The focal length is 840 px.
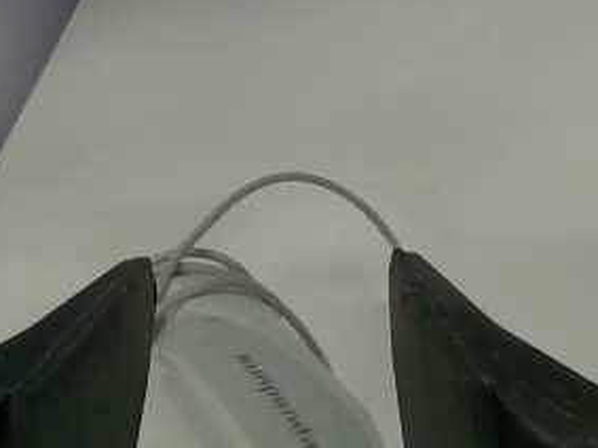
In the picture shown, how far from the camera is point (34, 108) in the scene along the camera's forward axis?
815 mm

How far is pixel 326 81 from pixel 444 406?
482 mm

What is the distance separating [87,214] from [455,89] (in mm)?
321

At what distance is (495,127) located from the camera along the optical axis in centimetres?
45.6

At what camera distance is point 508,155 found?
44.3 centimetres

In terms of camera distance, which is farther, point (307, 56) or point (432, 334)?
point (307, 56)

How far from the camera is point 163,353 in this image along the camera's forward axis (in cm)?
25.3

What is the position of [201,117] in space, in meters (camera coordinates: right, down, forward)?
(-0.074, -0.081, 0.632)

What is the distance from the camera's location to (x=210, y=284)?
30.3 centimetres

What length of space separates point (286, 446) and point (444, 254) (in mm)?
220

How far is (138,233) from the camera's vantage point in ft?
1.996

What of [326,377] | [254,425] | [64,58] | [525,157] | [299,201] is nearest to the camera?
[254,425]

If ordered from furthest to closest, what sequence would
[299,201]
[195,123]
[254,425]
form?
[195,123] → [299,201] → [254,425]

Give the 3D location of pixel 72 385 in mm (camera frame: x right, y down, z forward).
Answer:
(-26, 19, 98)

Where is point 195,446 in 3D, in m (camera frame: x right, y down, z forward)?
(-0.028, 0.061, 0.234)

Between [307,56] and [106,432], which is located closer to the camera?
[106,432]

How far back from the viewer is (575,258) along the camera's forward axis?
391 millimetres

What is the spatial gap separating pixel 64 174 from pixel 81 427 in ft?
2.111

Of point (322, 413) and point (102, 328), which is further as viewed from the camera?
point (322, 413)

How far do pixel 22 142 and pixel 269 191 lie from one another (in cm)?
35.4

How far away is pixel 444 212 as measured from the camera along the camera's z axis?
45.1 centimetres

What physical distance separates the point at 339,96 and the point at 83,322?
17.76 inches

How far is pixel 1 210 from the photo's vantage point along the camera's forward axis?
0.754 meters
